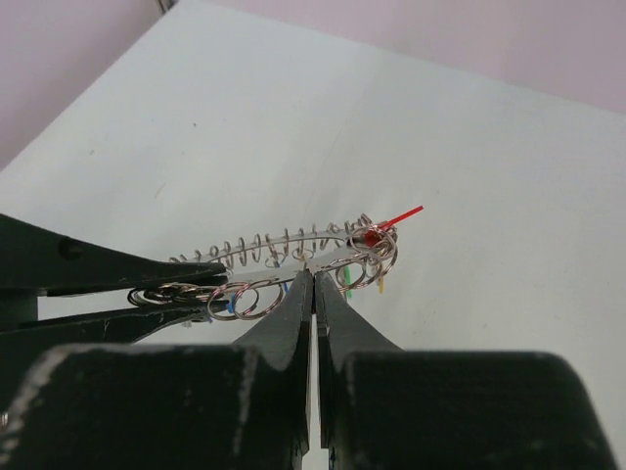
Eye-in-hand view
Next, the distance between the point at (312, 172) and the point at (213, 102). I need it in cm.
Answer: Best guess: 21.3 cm.
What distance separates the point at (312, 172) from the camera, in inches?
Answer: Maybe 20.6 in.
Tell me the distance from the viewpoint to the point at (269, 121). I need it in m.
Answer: Roughly 0.572 m.
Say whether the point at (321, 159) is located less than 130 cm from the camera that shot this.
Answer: yes
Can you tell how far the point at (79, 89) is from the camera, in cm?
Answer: 66.3 cm.
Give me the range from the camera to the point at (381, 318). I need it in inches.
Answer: The depth is 16.7 in.
